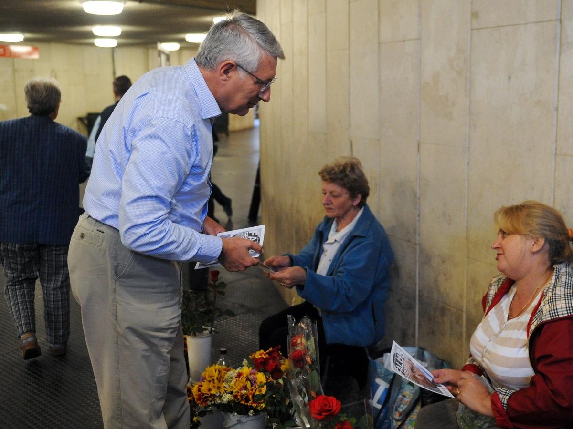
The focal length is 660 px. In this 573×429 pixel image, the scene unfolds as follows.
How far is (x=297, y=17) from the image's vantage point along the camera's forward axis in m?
4.61

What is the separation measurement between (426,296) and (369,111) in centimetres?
103

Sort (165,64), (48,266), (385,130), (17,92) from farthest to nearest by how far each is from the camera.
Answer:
(17,92)
(165,64)
(48,266)
(385,130)

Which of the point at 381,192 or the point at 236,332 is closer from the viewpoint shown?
the point at 381,192

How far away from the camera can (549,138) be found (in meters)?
2.31

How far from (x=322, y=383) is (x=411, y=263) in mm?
726

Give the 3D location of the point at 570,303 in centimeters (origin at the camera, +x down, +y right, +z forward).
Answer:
(26, 84, 193)

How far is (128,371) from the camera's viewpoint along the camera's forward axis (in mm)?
2128

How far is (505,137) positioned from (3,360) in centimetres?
335

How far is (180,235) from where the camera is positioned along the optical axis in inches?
76.2

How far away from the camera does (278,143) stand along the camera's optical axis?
5.33 m

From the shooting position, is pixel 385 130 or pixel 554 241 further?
pixel 385 130

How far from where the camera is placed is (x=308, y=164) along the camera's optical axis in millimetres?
4498

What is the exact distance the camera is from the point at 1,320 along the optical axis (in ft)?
16.4

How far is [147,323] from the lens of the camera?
2106 mm

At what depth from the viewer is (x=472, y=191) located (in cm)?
275

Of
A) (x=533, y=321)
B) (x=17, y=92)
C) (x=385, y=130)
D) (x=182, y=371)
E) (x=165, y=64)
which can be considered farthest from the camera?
(x=17, y=92)

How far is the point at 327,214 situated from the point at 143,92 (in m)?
1.54

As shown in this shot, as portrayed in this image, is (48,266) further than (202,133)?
Yes

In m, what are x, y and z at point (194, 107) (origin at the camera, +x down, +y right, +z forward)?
(-0.32, -0.28, 2.01)

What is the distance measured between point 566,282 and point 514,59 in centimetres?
91

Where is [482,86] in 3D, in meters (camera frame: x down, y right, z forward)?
(-0.51, 0.79, 2.63)

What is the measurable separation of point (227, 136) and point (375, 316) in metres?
17.7
